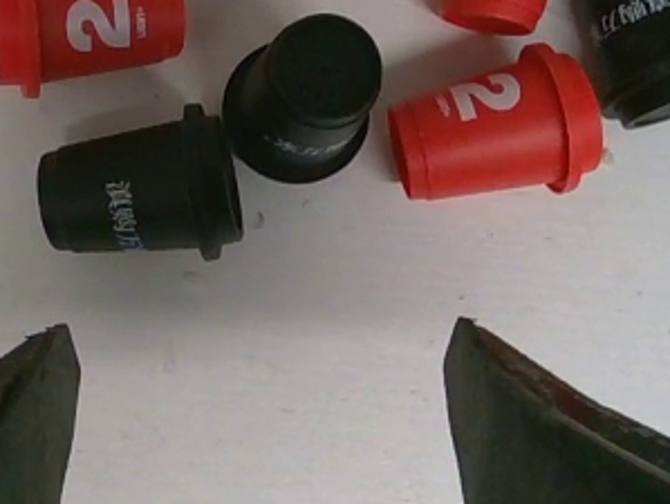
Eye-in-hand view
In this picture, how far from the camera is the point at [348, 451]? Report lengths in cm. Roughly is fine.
23 cm
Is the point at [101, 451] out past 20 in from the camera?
Nope
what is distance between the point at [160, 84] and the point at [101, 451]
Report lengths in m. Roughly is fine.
0.09 m
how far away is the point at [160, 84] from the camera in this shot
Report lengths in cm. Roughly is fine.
22 cm
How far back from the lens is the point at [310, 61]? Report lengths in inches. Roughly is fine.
7 in
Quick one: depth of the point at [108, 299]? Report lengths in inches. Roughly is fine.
8 in
